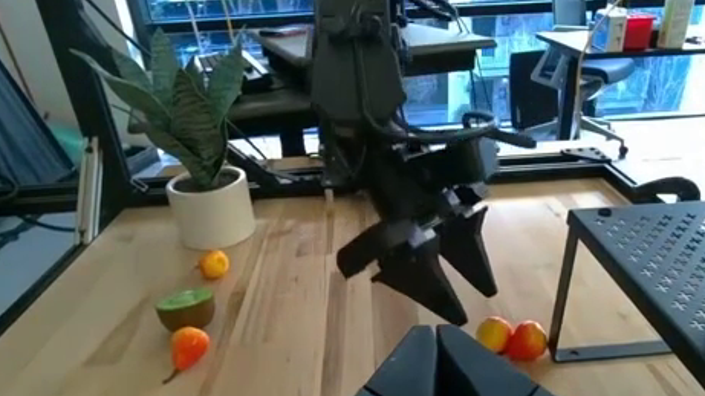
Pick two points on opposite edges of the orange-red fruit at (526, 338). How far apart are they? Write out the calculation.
Actual size ≈ 3.1 cm
Endpoints: (526, 321), (526, 360)
Size in pixels = 360 − 321 = 39 px
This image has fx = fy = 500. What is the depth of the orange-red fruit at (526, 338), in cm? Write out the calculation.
Depth = focal length × actual size ÷ size in pixels = 500 × 3.1 ÷ 39 = 39.7 cm
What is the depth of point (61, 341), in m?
0.463
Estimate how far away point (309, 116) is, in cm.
101.9
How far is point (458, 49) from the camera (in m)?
1.097
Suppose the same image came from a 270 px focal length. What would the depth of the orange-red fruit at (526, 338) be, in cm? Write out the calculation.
Depth = focal length × actual size ÷ size in pixels = 270 × 3.1 ÷ 39 = 21.5 cm
